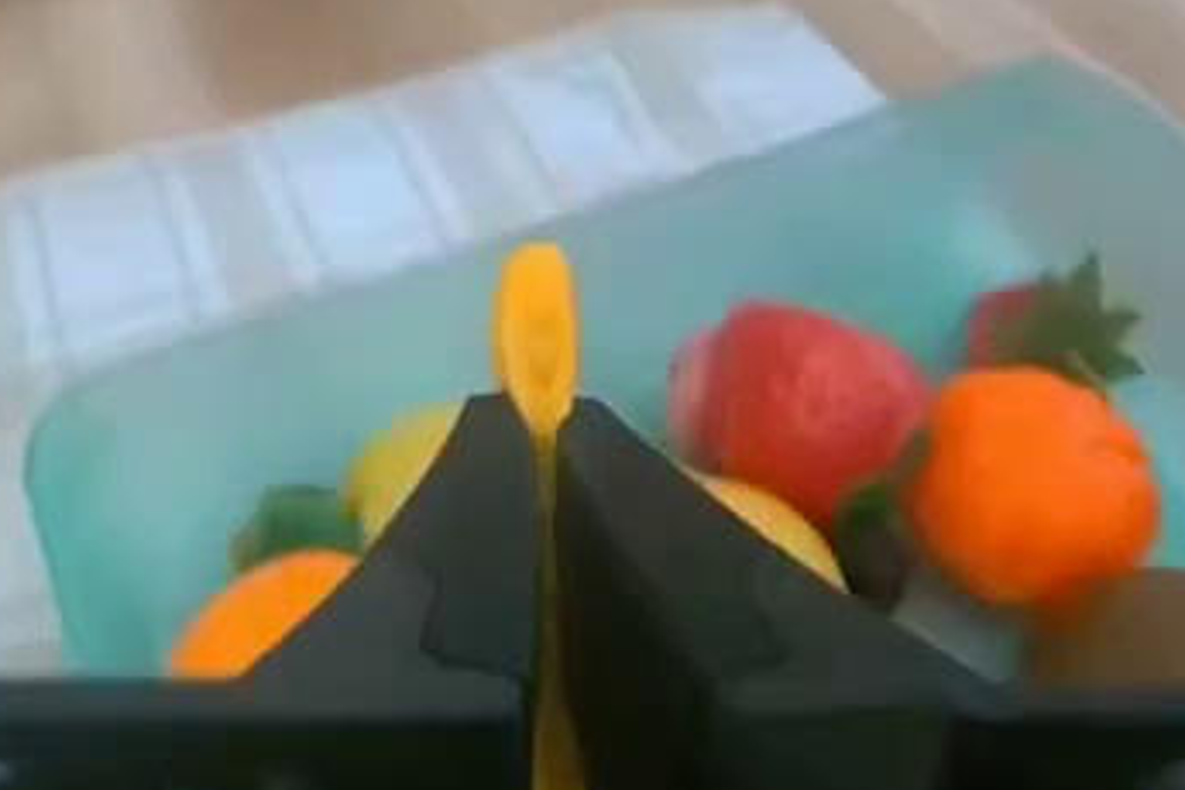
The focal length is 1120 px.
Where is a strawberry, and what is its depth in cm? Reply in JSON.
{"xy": [1045, 328], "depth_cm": 25.3}
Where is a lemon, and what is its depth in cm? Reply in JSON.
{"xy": [382, 455], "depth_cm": 22.4}
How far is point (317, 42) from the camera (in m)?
0.390
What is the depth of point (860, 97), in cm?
36.2
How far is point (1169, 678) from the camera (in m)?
0.185
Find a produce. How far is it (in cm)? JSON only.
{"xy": [795, 386], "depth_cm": 22.3}
